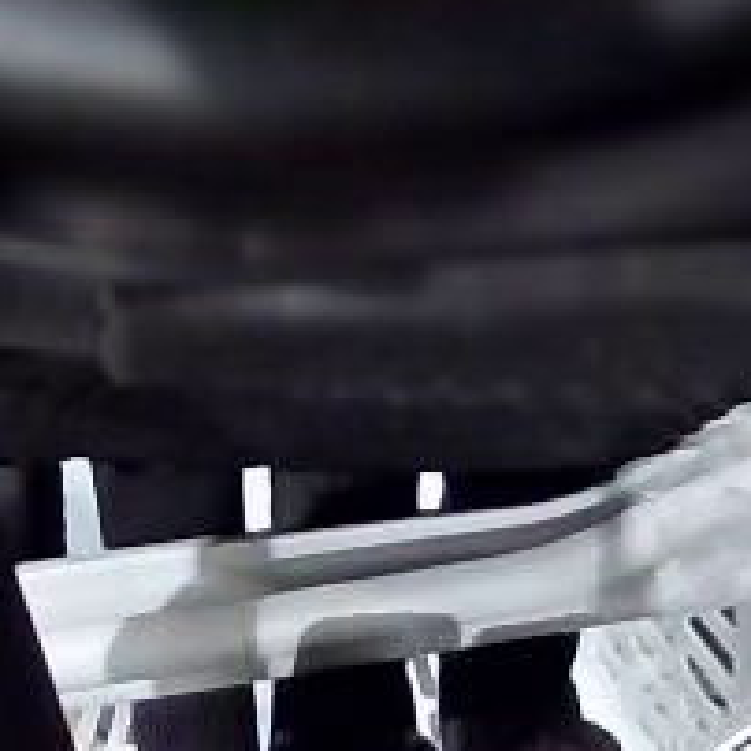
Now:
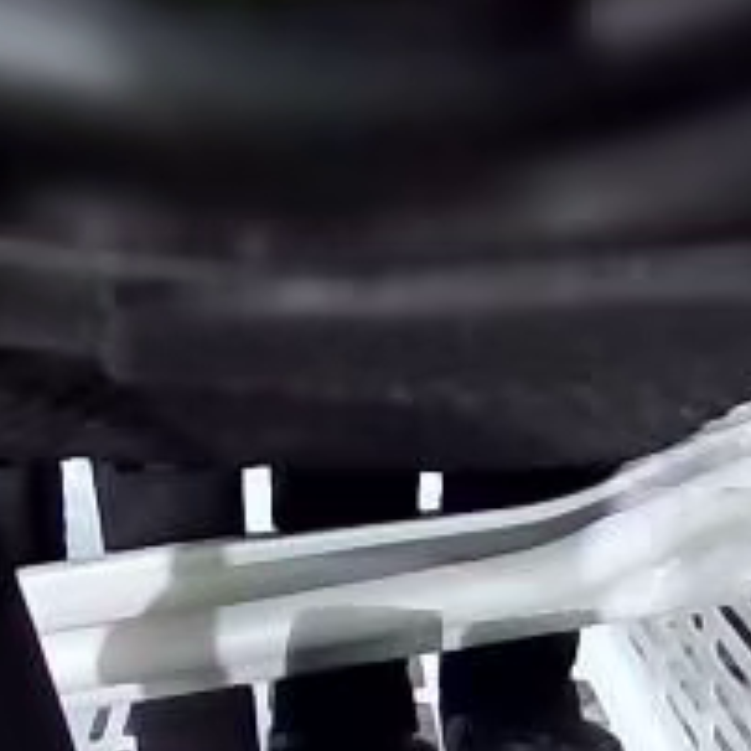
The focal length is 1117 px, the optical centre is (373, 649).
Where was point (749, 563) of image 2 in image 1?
moved
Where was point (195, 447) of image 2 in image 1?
on the gripper
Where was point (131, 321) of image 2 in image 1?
on the gripper
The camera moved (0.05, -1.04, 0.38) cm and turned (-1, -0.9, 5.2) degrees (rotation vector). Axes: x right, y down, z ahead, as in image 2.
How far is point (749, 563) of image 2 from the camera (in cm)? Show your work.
Same point in image 1: it moved, so can't triangulate
Depth by eye ≈ 8.5 cm
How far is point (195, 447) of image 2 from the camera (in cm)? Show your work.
Same point in image 1: it moves with the camera, so can't triangulate
Depth by eye ≈ 6.7 cm
